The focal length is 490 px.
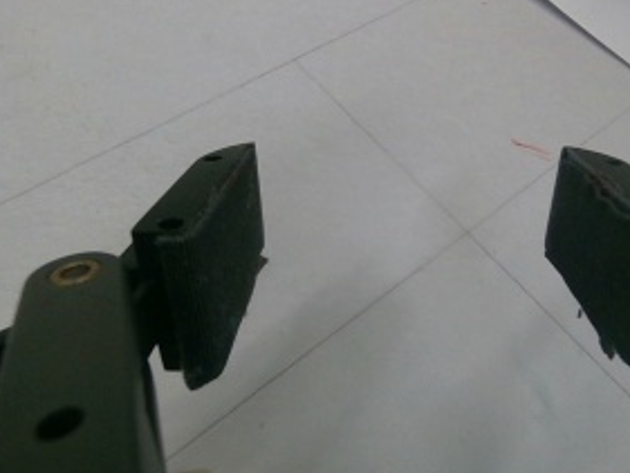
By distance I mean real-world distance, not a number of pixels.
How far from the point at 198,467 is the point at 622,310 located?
97mm

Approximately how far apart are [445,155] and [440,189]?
0.54 inches

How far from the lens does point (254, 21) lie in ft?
0.630

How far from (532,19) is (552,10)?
11 mm

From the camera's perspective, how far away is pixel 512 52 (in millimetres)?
179

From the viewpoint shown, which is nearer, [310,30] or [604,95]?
[604,95]

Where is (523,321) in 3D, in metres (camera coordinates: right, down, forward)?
(0.057, 0.023, 0.128)

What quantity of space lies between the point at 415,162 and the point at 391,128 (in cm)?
1.6

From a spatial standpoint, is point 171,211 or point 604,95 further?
point 604,95

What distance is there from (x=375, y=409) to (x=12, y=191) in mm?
124

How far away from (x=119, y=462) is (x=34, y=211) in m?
0.125

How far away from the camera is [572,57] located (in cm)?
17.7

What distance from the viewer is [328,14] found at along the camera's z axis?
0.631 feet

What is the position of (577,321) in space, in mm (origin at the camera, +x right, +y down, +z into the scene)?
(73, 24, 127)

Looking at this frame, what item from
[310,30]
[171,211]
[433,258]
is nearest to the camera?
[171,211]

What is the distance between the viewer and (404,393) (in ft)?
0.399

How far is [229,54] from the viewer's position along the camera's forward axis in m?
0.183

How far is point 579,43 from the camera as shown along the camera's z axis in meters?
0.180

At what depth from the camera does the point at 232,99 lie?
17.2 cm

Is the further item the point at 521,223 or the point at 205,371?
the point at 521,223

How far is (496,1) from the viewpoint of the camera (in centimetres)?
19.4

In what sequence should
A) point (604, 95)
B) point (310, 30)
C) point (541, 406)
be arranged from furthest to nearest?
point (310, 30)
point (604, 95)
point (541, 406)

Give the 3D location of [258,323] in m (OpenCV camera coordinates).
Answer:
(-0.014, 0.023, 0.133)
